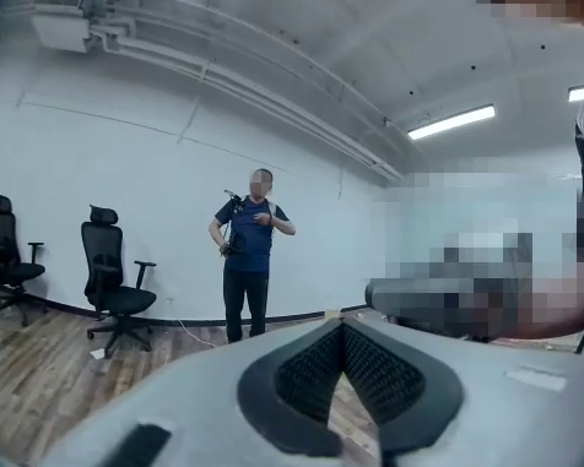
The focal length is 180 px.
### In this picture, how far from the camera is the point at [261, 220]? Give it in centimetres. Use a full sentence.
Looking through the camera, the point at [261, 220] is about 144 cm away.

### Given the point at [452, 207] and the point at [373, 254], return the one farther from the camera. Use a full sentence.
Between the point at [452, 207] and the point at [373, 254], the object deeper in the scene is the point at [373, 254].

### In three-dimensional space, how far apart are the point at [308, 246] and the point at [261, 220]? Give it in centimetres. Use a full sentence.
The real-world distance between the point at [308, 246] and the point at [261, 220] is approximately 147 cm.

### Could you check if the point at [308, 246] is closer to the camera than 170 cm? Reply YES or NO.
NO

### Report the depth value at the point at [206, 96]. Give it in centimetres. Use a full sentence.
Looking through the camera, the point at [206, 96] is about 207 cm away.

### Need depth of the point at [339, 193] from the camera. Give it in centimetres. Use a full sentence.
Seen from the camera, the point at [339, 193] lies at a depth of 310 cm.

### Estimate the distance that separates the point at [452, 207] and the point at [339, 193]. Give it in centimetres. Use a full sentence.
Between the point at [452, 207] and the point at [339, 193], the distance is 204 cm.

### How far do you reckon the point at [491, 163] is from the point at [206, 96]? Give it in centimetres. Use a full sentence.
A string stretched from the point at [491, 163] to the point at [206, 96] would measure 438 cm.

